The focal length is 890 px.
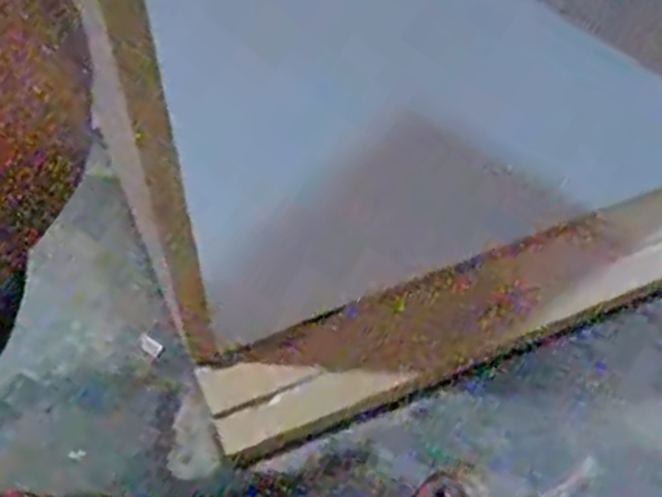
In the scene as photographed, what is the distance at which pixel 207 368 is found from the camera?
1.915ft

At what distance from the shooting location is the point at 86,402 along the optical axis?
1.924ft

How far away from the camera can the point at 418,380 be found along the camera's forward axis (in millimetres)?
564

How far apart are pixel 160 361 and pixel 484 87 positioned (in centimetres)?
36.9

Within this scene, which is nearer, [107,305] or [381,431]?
[381,431]

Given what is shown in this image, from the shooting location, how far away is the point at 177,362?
593mm

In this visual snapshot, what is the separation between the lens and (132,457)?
55.9 cm

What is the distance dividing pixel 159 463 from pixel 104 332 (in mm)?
108

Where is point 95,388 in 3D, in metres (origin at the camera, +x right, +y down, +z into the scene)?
(-0.153, 0.091, 0.592)

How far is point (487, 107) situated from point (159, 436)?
405 mm

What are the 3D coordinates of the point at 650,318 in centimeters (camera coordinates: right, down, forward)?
(22.1, 4.8, 60.1)

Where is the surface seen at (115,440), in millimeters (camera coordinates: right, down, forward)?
(-134, 120, 568)

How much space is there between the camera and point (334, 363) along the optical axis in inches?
22.57

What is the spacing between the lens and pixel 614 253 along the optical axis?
0.617 meters

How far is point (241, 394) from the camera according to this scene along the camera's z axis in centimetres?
57.2

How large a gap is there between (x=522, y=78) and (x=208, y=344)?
1.145 ft

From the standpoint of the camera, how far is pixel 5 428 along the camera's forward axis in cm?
57.4

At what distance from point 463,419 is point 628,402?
10.9 cm

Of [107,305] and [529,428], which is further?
[107,305]

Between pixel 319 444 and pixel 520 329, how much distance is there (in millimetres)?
154
